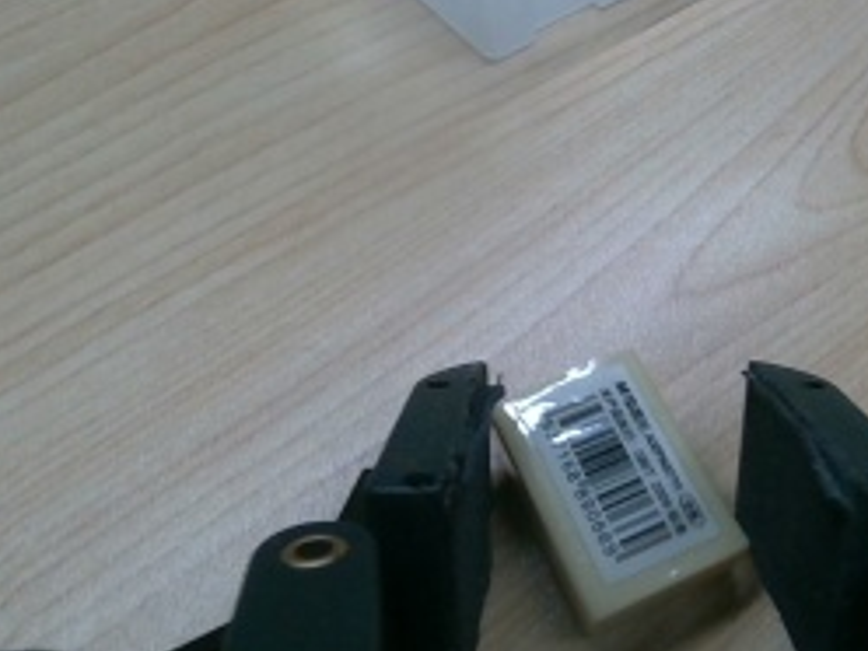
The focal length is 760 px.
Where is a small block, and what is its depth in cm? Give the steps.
Location: (624, 488)
Edge pixels: (571, 369), (668, 594)
Size in the image = √((668 − 571)² + (594 − 369)²) = 245 px
Actual size ≈ 3.1 cm
Distance = focal length × actual size / size in the image = 760 × 3.1 / 245 = 9.6 cm
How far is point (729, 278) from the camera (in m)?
0.129
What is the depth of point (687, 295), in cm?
12.7
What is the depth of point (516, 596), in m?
0.104
